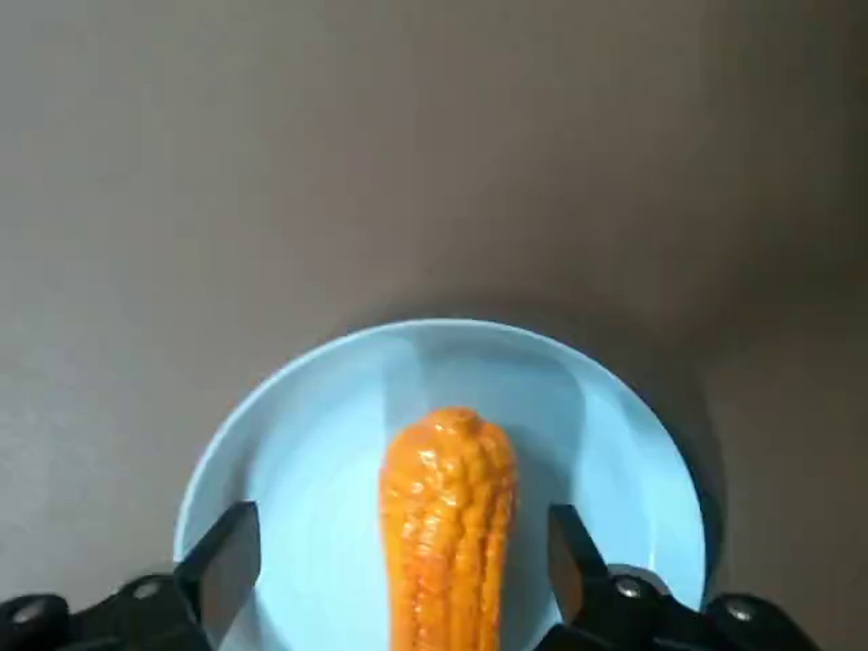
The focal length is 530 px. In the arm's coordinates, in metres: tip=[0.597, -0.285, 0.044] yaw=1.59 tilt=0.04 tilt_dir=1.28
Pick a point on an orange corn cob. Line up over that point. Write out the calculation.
Orange corn cob: at (448, 503)
Going straight down, the gripper lands at: (407, 509)
Error right in the image ~ 0.012 m
Error up in the image ~ 0.003 m
Image right, in the arm's axes = (cos(yaw), sin(yaw)) = (cos(1.59), sin(1.59)) = (-0.019, 1.000)
Image up, in the arm's axes = (-sin(yaw), cos(yaw)) = (-1.000, -0.019)
Move = error right * image right + error up * image up = 0.012 * (-0.019, 1.000) + 0.003 * (-1.000, -0.019) = (-0.003, 0.012) m
Target = tip + move = (0.597, -0.285) + (-0.003, 0.012) = (0.594, -0.273) m
Length of the move = sqrt((-0.003)**2 + 0.012**2) = 0.012 m
Already lined up (within 0.02 m)? 0.012 < 0.02, so yes
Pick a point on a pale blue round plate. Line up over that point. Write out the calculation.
Pale blue round plate: at (305, 449)
Going straight down, the gripper lands at: (407, 509)
Error right in the image ~ -0.038 m
Error up in the image ~ 0.006 m
Image right, in the arm's axes = (cos(yaw), sin(yaw)) = (cos(1.59), sin(1.59)) = (-0.019, 1.000)
Image up, in the arm's axes = (-sin(yaw), cos(yaw)) = (-1.000, -0.019)
Move = error right * image right + error up * image up = -0.038 * (-0.019, 1.000) + 0.006 * (-1.000, -0.019) = (-0.005, -0.038) m
Target = tip + move = (0.597, -0.285) + (-0.005, -0.038) = (0.592, -0.323) m
Length of the move = sqrt((-0.005)**2 + (-0.038)**2) = 0.038 m
Already lined up (within 0.02 m)? 0.038 >= 0.02, so no
